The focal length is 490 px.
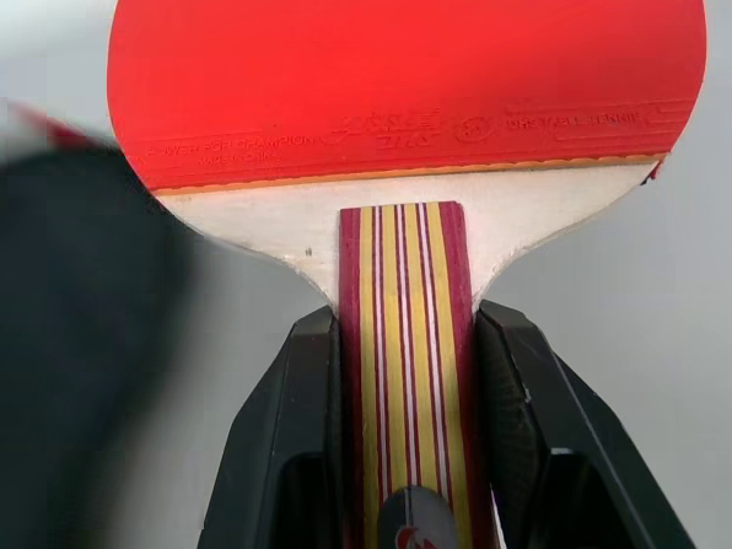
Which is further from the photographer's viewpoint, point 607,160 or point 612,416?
point 607,160

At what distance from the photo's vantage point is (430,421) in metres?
0.077

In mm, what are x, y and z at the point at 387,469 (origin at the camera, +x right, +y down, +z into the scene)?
(3, 30, 75)

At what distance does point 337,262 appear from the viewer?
98 millimetres

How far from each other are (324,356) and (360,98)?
63 mm

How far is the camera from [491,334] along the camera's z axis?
78mm

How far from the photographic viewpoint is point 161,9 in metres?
0.117

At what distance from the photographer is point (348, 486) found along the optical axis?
74mm

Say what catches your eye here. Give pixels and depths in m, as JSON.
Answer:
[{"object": "table tennis paddle", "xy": [412, 66], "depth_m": 0.108}]

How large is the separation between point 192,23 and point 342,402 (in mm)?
97

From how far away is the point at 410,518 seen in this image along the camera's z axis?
0.224 feet

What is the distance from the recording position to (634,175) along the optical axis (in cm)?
10.1

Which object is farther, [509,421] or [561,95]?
[561,95]

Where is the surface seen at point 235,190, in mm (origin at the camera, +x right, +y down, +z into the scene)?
(-29, -19, 107)

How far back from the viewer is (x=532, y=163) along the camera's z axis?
4.02 inches

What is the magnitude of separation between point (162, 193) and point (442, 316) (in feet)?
0.230
